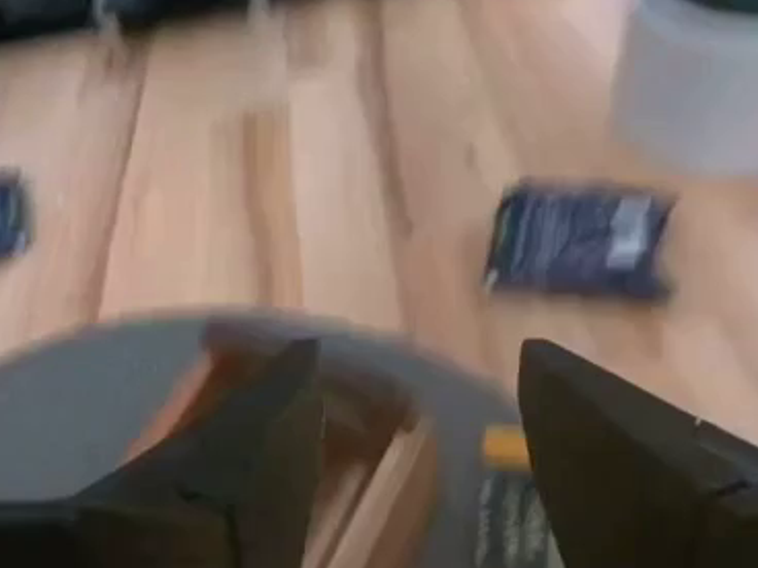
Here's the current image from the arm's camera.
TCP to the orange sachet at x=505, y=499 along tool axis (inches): 3.2
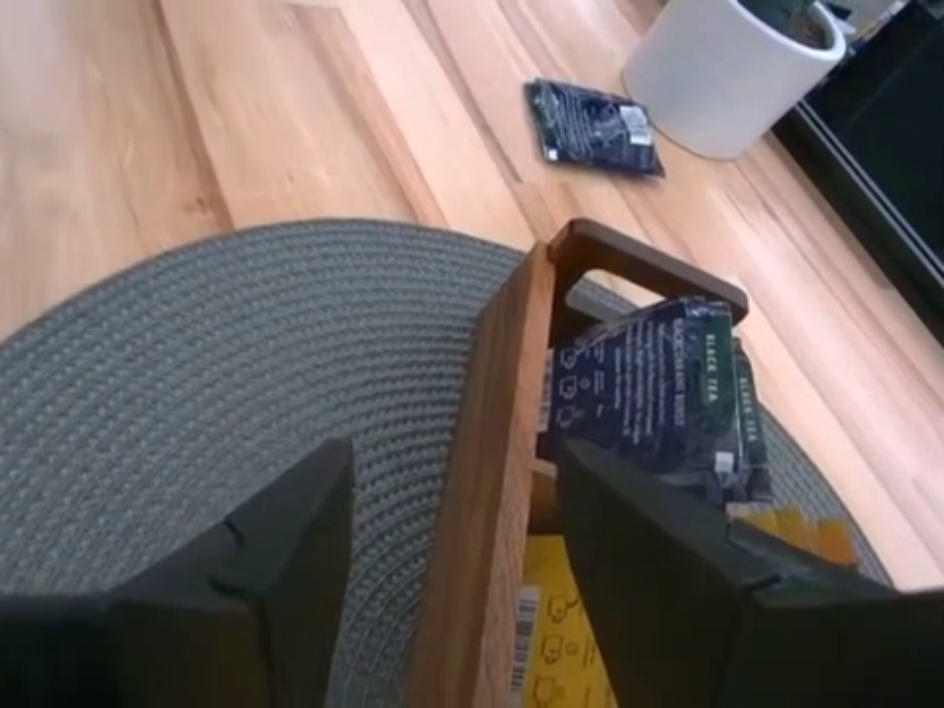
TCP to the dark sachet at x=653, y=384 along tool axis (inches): 2.9
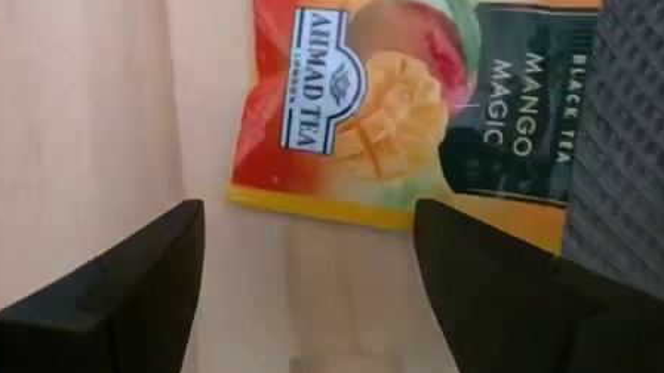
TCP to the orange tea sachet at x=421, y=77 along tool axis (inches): 0.4
